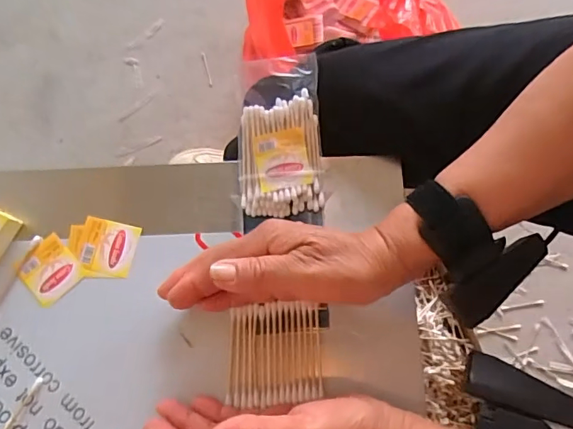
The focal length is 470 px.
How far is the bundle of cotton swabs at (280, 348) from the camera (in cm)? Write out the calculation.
Edges: (274, 302), (274, 405)
Real size ≈ 7.4 cm
Size in the image = 405 - 302 = 103 px
Depth = focal length × real size / size in the image = 470 × 7.4 / 103 = 33.8 cm
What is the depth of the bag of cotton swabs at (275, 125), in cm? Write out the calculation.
Edges: (274, 59), (282, 218)
Real size ≈ 12.2 cm
Size in the image = √((282 - 274)² + (218 - 59)²) = 159 px
Depth = focal length × real size / size in the image = 470 × 12.2 / 159 = 36.1 cm
